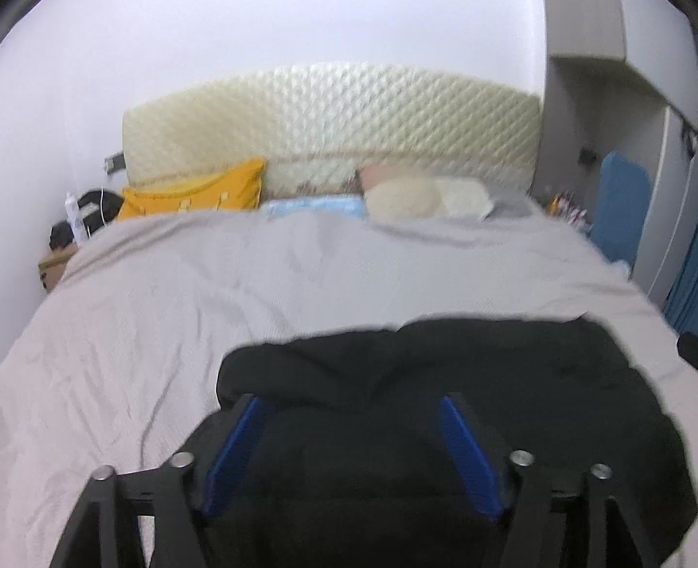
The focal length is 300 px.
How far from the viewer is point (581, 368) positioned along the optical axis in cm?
19.5

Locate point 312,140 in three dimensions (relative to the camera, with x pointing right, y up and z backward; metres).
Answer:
(-0.135, 0.534, -1.013)

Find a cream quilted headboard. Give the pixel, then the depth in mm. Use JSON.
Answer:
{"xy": [333, 123], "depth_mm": 988}

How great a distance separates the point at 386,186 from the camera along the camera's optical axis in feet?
3.035

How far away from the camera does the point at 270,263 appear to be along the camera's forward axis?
0.602 metres

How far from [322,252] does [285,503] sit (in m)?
0.546

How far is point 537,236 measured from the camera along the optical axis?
0.718 metres

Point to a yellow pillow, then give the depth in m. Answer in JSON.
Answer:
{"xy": [196, 196], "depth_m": 0.911}

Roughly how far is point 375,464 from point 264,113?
3.691 feet

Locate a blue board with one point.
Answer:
(621,206)

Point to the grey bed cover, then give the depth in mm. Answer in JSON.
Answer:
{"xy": [186, 294], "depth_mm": 526}

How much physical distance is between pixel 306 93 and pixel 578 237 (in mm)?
1043

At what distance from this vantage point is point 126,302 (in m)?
0.516

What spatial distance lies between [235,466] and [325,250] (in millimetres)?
580

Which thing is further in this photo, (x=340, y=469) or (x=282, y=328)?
(x=282, y=328)

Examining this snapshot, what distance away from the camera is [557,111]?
0.939 metres

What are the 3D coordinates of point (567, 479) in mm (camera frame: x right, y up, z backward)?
(64, -54, -55)

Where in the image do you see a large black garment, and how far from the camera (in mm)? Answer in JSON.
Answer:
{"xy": [406, 416], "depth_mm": 173}

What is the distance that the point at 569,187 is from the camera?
1148 millimetres

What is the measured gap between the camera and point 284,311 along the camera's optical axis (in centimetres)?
48.4

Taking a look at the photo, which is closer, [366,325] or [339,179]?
[366,325]

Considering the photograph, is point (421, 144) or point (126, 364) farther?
point (421, 144)
